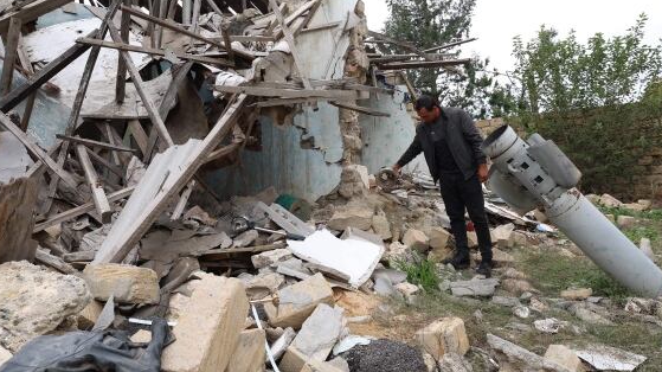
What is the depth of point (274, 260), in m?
4.805
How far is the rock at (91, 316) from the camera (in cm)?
299.7
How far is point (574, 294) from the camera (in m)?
4.629
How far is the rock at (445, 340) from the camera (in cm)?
325.2
